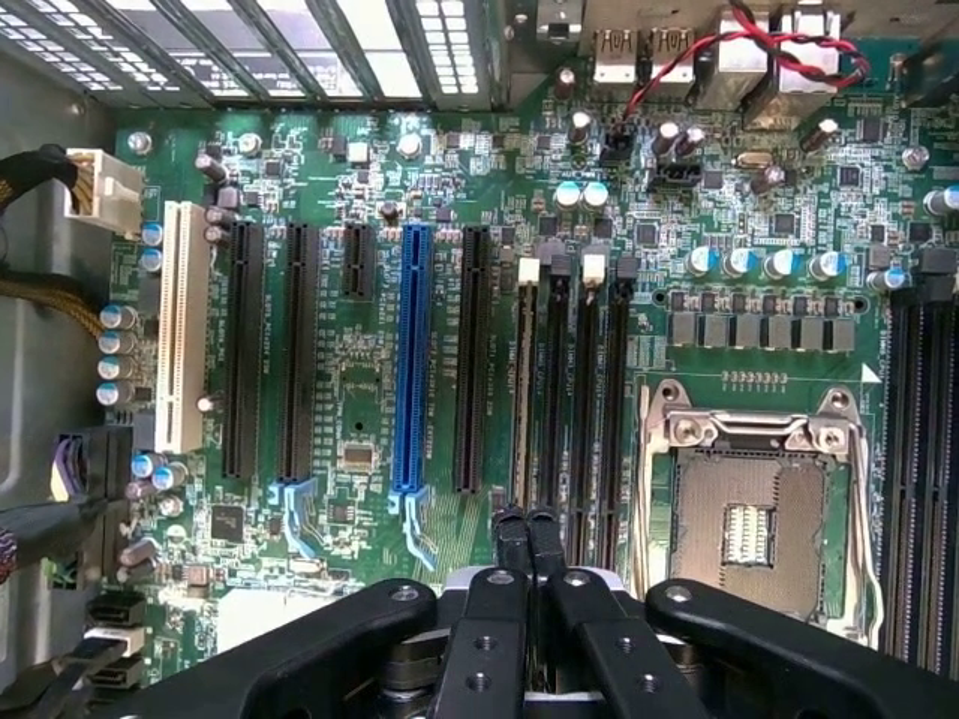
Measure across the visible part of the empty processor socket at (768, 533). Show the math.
True size ≈ 4.7 cm
Endpoints: (676, 528), (820, 537)
Apparent size = √((820 - 676)² + (537 - 528)²) = 144 px
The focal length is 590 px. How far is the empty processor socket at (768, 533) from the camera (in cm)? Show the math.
Distance from the camera = focal length · true size / apparent size = 590 · 4.7 / 144 = 19.3 cm
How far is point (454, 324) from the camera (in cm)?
20.6
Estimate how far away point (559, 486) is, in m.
0.20
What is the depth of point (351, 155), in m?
0.21
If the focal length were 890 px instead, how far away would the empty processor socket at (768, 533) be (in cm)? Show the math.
Distance from the camera = focal length · true size / apparent size = 890 · 4.7 / 144 = 29.0 cm
